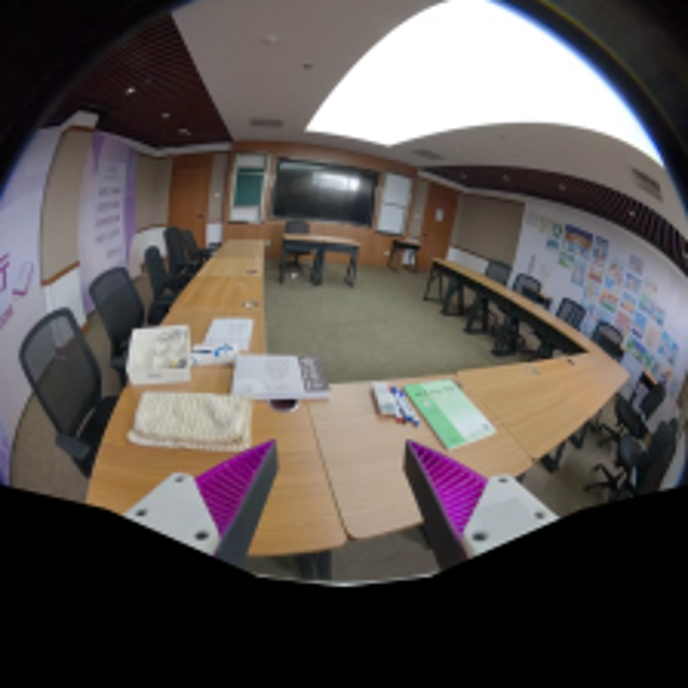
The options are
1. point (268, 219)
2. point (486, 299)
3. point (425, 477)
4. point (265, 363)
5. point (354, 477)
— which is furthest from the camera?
point (268, 219)

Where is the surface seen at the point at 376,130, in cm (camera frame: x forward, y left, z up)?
(312.9, -48.8, 326.1)

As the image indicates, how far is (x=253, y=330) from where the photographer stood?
106.2 cm

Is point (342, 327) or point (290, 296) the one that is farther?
point (290, 296)

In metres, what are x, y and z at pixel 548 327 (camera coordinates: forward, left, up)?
(2.208, -2.136, 0.167)

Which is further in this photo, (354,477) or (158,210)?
(158,210)

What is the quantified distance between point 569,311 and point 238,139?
6299mm

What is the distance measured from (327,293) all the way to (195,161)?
408.7 cm

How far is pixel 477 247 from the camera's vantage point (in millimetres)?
5818

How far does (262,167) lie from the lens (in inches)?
173.30

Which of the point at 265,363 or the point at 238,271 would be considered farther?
the point at 238,271

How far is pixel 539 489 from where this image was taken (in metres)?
1.245

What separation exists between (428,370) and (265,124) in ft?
13.911

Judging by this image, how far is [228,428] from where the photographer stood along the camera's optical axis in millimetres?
550

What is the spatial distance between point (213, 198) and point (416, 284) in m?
4.623

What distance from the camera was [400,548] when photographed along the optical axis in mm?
956

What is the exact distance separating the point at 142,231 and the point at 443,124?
5313mm

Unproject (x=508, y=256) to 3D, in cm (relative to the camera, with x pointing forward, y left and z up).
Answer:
(492.3, -362.9, 191.7)

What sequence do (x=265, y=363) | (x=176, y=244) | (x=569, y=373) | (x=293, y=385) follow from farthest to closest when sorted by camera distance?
(x=176, y=244) > (x=569, y=373) > (x=265, y=363) > (x=293, y=385)

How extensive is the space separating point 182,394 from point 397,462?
0.587 m

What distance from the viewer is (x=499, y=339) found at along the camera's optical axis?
3226 mm

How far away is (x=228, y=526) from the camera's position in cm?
6.8

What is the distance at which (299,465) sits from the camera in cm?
54.9
